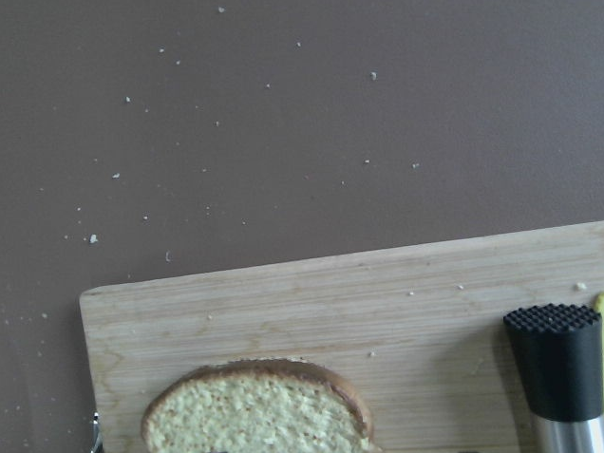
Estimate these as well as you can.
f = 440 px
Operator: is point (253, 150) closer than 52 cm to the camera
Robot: Yes.
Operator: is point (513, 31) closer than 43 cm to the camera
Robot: Yes.
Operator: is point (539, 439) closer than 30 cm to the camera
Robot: Yes.
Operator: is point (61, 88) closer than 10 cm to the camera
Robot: No.
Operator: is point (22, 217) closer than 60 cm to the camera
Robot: Yes.
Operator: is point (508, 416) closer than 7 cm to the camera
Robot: No.
